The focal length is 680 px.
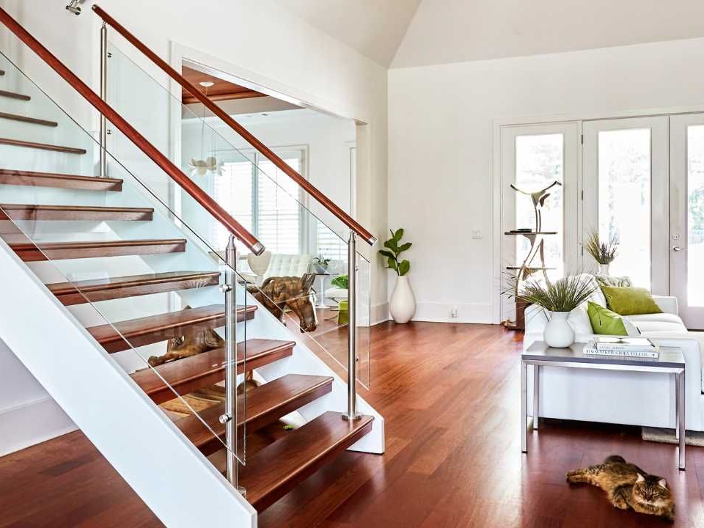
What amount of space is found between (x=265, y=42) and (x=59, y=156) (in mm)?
2994

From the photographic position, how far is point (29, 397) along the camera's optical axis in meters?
3.50

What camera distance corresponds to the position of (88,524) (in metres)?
2.52

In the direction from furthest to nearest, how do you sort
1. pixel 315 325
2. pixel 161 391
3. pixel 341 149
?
1. pixel 341 149
2. pixel 315 325
3. pixel 161 391

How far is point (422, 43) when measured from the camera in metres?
7.74

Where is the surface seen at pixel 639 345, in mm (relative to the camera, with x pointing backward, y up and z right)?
(-3189, -385, 1352)

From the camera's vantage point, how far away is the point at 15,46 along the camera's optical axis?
326 cm

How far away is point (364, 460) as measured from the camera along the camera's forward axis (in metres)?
3.19

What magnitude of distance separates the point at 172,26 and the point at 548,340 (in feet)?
10.1

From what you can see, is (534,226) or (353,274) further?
(534,226)

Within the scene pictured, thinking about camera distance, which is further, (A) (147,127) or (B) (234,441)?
(A) (147,127)

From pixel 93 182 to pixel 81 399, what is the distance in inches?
40.6

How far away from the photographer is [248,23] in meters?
5.29

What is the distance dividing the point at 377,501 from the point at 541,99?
233 inches

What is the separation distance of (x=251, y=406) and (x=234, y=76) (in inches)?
120

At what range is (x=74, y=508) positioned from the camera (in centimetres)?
267

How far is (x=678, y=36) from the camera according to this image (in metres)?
6.96

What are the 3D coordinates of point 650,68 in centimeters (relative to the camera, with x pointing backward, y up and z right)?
(-713, 206, 314)

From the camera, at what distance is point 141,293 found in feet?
8.58

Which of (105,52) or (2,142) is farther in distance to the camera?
(105,52)

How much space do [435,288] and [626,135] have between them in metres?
2.69

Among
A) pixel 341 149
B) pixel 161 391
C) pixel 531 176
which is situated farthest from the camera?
pixel 341 149

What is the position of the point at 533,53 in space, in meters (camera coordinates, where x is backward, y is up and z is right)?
(-7.51, 2.33, 2.01)
